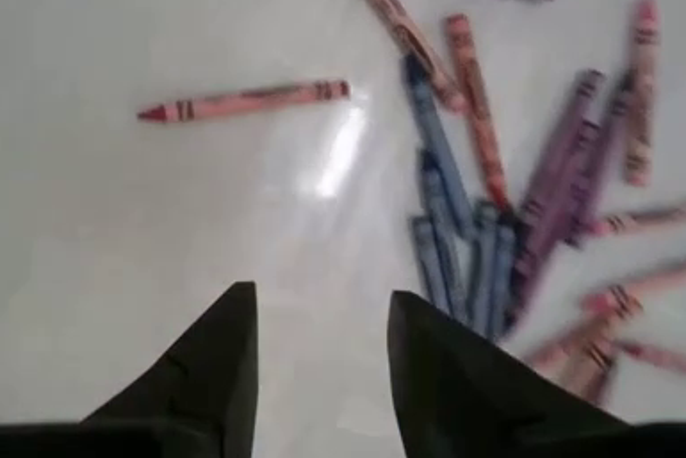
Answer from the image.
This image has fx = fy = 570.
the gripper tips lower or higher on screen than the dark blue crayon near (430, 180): lower
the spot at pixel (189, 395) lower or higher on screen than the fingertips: lower
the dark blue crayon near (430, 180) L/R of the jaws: right
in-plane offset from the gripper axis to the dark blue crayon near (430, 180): 6 centimetres to the right and 2 centimetres down
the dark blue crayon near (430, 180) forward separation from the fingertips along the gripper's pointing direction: 16 centimetres
